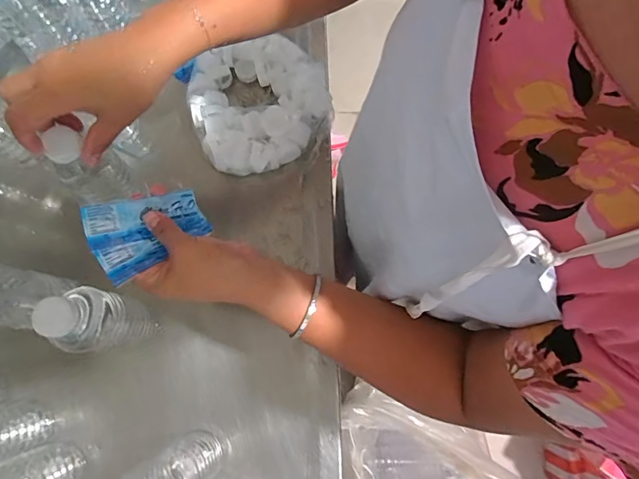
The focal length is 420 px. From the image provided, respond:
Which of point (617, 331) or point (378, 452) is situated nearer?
point (617, 331)

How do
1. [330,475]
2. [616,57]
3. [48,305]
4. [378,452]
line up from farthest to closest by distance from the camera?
[378,452] > [330,475] > [48,305] > [616,57]

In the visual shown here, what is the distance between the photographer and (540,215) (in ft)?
0.683

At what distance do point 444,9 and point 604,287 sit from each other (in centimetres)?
18.1

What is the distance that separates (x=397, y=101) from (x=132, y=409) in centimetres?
51.3

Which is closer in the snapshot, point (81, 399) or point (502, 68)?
point (502, 68)

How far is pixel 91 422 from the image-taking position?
0.525m

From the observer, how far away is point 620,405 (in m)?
0.207

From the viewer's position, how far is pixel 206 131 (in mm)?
521

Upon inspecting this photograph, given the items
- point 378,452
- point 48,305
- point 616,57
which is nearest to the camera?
point 616,57

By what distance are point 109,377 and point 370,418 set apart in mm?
360

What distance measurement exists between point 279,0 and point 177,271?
9.69 inches

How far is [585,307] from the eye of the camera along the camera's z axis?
0.199 meters

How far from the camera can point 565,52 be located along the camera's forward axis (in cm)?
18.8

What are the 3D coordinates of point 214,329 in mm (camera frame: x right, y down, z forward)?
(-125, 107, 500)

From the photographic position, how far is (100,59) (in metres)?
0.325

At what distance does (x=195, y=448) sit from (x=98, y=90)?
0.376 m

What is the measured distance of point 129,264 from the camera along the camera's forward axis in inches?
14.16

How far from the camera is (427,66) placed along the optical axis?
26.3 centimetres

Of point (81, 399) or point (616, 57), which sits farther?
point (81, 399)

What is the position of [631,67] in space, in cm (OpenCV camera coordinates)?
(12.6, -6.9, 17.0)

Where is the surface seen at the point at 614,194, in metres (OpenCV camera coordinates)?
(0.126, -0.019, 0.180)

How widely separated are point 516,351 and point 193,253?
0.246 meters
